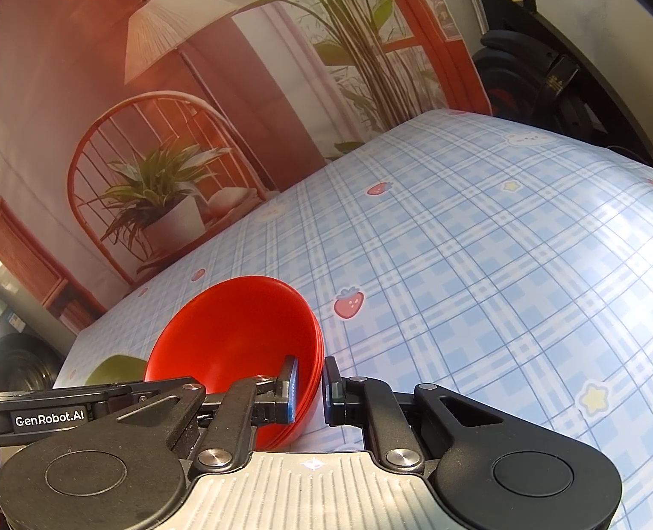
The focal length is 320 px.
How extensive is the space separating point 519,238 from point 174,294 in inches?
16.93

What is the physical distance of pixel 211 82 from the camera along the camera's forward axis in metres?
0.480

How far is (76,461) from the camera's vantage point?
0.040 metres

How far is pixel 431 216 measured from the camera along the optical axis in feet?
0.866

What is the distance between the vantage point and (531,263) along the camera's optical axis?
0.177 meters

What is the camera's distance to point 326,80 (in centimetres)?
51.9

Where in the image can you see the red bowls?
(239, 328)

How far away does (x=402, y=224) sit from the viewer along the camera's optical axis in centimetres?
27.6

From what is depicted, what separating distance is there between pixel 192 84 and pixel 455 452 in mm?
616

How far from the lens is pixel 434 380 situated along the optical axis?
15.9 centimetres

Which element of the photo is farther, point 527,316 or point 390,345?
point 390,345

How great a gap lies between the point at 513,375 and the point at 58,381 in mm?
773

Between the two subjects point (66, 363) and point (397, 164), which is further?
point (66, 363)

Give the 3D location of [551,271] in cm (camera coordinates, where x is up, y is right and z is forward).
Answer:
(-0.1, 14.3, 16.6)

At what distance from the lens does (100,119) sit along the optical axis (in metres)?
0.454

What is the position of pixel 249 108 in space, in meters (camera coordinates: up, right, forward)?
(0.291, -0.137, 0.526)

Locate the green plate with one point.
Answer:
(115, 367)

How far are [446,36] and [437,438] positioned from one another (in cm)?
68.4

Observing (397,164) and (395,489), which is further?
(397,164)
